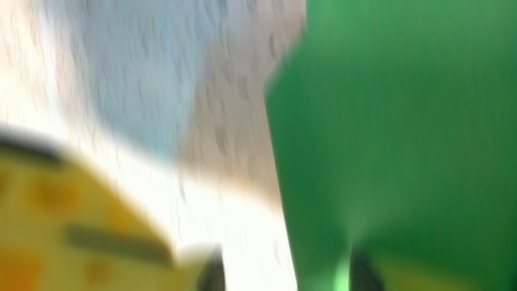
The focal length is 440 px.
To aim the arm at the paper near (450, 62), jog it 2.5 cm right and 4.8 cm up.
